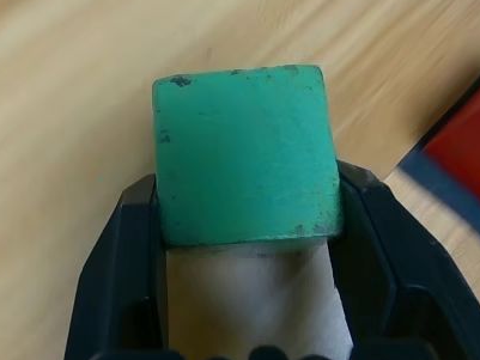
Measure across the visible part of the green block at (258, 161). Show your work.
Real size ≈ 4.1 cm
Edge pixels: (156, 170), (335, 155)
Apparent size = √((335 - 156)² + (170 - 155)²) = 180 px
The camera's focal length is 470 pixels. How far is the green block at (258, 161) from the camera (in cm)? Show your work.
Distance from the camera = focal length × real size / apparent size = 470 × 4.1 / 180 = 10.7 cm
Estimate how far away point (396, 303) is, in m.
0.08
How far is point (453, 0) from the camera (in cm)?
17.4
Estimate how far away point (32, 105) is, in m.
0.16
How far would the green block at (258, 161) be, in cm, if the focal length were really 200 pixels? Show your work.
Distance from the camera = focal length × real size / apparent size = 200 × 4.1 / 180 = 4.6 cm
